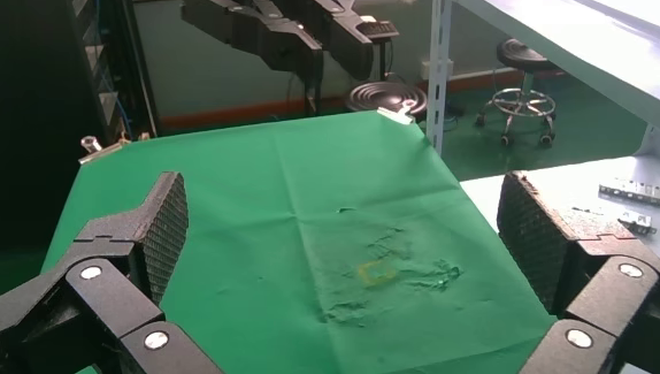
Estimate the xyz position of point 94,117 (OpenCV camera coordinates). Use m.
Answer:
(-0.853, -0.251, 1.778)

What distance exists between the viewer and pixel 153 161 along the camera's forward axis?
0.854m

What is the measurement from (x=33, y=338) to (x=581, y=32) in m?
0.541

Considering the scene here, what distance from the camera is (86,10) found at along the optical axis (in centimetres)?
197.4

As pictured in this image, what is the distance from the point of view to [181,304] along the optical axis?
60.0cm

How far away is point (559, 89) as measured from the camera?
3.078m

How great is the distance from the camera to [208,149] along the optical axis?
0.879 m

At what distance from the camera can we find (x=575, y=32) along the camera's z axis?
49.9 cm

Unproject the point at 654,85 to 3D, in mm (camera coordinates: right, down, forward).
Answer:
(258, -81, 398)

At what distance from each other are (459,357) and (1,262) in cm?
203.9

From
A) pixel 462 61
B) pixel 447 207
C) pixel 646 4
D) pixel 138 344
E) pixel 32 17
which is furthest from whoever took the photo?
pixel 462 61

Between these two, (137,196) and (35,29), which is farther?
(35,29)

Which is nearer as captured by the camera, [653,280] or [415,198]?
[653,280]

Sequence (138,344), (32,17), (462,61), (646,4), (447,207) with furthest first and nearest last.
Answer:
(462,61), (32,17), (447,207), (646,4), (138,344)

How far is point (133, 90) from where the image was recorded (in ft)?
7.779

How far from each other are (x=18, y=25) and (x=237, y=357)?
1.530 m

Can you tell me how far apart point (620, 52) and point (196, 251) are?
1.760 ft

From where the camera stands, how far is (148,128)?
2.486 meters

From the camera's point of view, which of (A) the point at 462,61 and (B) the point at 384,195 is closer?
(B) the point at 384,195

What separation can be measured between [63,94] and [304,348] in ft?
5.087

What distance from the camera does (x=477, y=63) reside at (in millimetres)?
3098

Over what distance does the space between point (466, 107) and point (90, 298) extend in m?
2.965

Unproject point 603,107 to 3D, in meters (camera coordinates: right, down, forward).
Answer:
(1.572, -0.460, 2.900)
